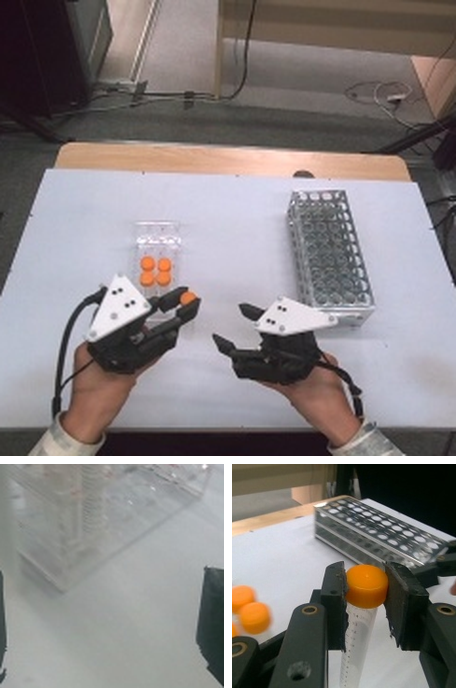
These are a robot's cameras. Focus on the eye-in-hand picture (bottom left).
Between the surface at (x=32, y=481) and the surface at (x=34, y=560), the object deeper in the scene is the surface at (x=34, y=560).
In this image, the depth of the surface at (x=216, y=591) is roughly 9.8 centimeters.
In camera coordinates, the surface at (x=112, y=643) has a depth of 22.0 centimeters.
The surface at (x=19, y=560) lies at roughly 26.1 centimeters from the camera.
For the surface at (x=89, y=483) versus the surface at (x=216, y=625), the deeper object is the surface at (x=89, y=483).
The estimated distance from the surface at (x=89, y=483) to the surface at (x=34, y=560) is 6.9 centimeters.
